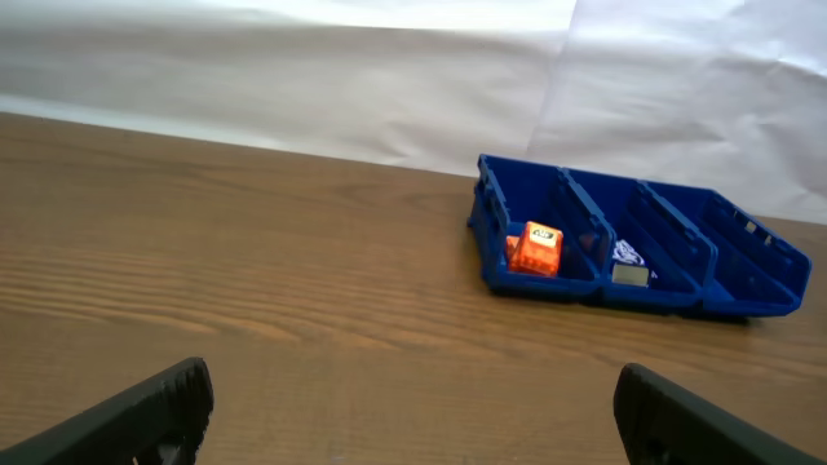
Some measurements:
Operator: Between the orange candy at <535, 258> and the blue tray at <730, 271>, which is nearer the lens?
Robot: orange candy
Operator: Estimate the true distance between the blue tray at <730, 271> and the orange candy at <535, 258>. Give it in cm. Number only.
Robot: 25
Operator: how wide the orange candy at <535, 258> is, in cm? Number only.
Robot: 4
